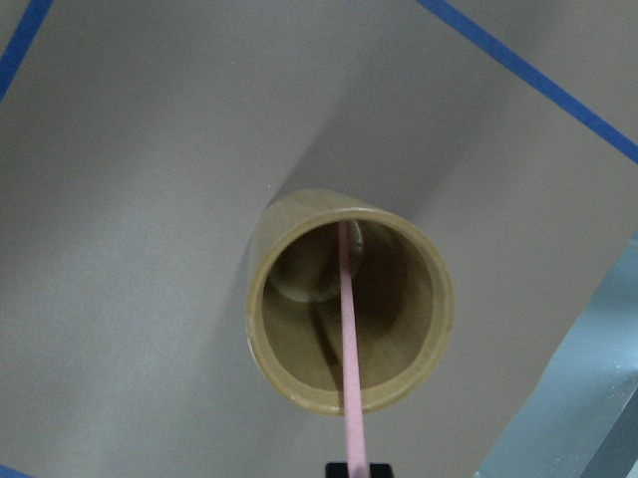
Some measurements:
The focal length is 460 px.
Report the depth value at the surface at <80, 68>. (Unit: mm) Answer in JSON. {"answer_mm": 262}
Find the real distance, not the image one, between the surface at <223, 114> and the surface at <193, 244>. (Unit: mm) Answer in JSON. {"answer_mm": 82}
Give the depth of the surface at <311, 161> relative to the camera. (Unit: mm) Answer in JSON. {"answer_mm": 289}
